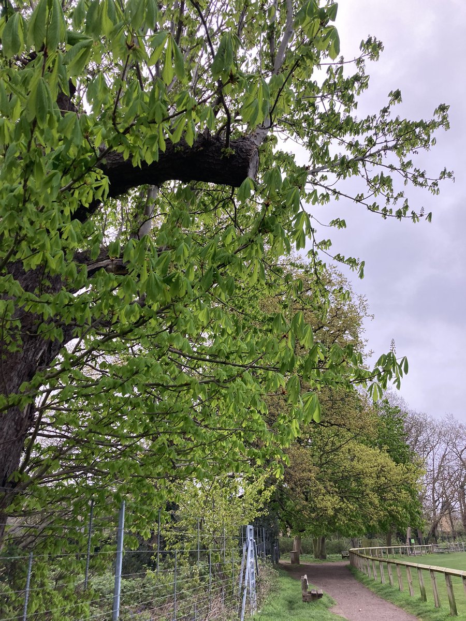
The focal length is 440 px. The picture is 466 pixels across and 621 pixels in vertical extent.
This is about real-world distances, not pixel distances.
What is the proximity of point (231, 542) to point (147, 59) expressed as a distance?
10532mm

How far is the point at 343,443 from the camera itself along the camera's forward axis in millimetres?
18797

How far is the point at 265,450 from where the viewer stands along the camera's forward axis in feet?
16.7

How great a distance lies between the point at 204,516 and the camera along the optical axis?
9500 mm

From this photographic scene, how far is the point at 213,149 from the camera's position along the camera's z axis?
4395mm

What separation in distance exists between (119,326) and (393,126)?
19.8 feet

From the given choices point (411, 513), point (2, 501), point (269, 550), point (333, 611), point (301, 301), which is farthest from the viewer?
point (411, 513)

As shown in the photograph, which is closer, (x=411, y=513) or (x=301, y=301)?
(x=301, y=301)

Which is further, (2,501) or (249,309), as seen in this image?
(249,309)

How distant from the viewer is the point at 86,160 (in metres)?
2.28

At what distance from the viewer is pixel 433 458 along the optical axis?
44.5 m

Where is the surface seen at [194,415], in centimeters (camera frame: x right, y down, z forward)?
(-42, 115, 479)

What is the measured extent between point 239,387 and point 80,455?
2.31 m

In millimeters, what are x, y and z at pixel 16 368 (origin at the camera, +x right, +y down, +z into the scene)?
(-2023, 539, 4090)

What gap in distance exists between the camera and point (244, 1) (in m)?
5.36

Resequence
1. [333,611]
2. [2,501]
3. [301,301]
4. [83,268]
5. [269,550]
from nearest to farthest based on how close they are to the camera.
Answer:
[83,268] → [2,501] → [301,301] → [333,611] → [269,550]

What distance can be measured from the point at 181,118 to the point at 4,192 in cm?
106

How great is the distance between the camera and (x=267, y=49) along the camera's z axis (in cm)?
620

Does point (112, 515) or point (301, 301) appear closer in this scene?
point (112, 515)

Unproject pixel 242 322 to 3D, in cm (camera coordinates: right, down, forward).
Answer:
(12, 16, 600)

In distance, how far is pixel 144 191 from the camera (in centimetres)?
674

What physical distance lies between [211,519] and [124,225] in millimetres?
6418

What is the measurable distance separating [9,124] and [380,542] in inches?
1808
